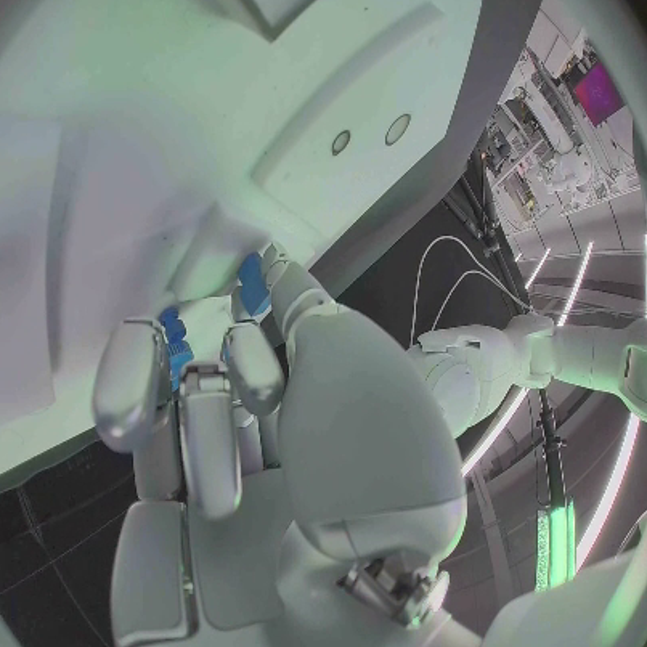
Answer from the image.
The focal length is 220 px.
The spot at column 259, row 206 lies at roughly 0.104 m from the camera.
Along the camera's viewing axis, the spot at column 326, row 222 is 0.170 m out.
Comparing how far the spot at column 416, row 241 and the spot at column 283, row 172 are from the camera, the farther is the spot at column 416, row 241.
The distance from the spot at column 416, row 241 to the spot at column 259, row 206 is 0.621 m.
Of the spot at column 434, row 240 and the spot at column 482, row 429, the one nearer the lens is the spot at column 434, row 240.
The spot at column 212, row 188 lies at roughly 0.075 m from the camera.
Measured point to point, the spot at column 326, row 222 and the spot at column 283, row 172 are 0.083 m apart.
